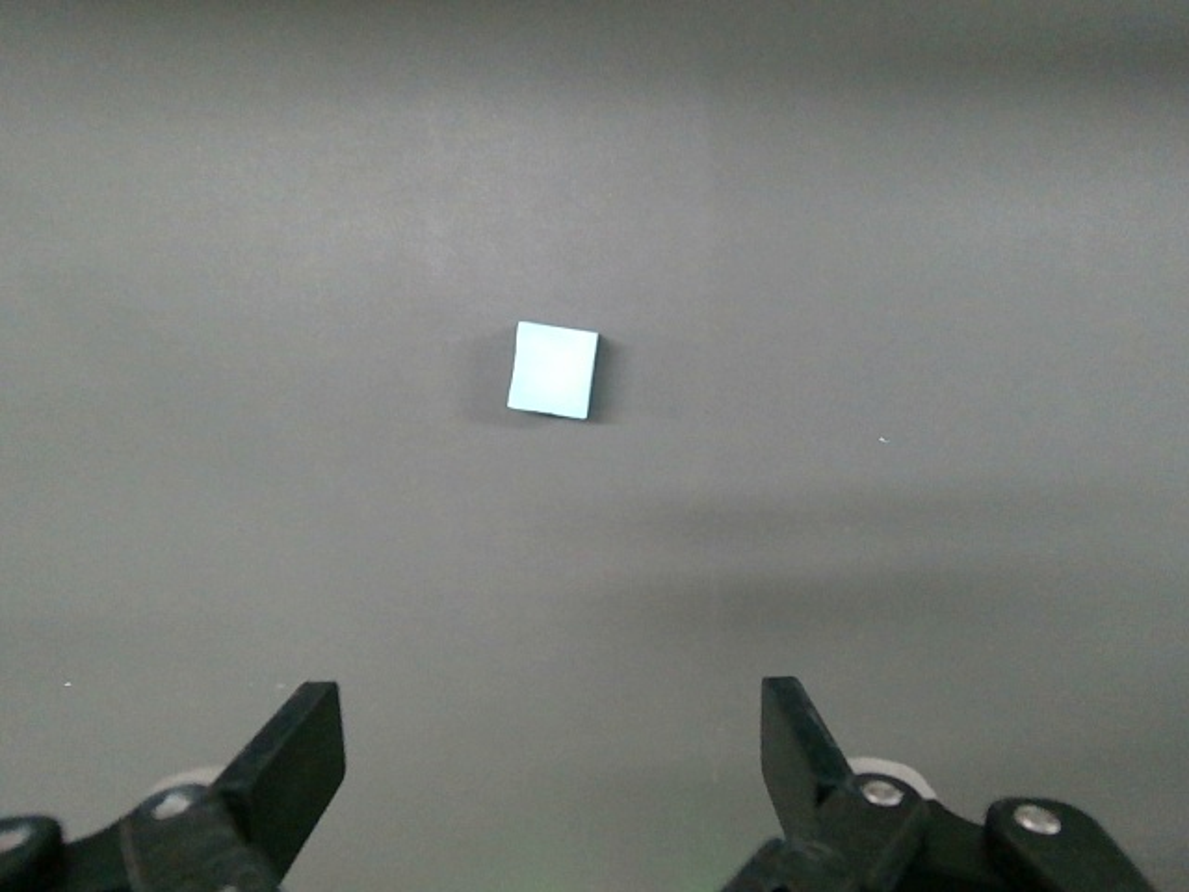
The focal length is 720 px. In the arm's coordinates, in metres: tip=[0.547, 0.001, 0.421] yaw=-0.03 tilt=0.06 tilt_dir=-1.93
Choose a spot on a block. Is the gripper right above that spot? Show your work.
Block: at (554, 357)
Spot straight below the gripper: (598, 455)
Gap right in the picture: about -0.029 m
Gap up in the picture: about 0.079 m
Picture right, in the arm's axes = (cos(yaw), sin(yaw)) = (cos(-0.03), sin(-0.03)) = (1.000, -0.030)
Picture up, in the arm's axes = (-sin(yaw), cos(yaw)) = (0.030, 1.000)
Move = gap right * picture right + gap up * picture up = -0.029 * (1.000, -0.030) + 0.079 * (0.030, 1.000) = (-0.027, 0.080) m
Target = tip + move = (0.547, 0.001) + (-0.027, 0.080) = (0.520, 0.081) m
Distance to move = sqrt((-0.027)^2 + 0.080^2) = 0.084 m
Lined up (within 0.02 m)? 0.084 >= 0.02, so no
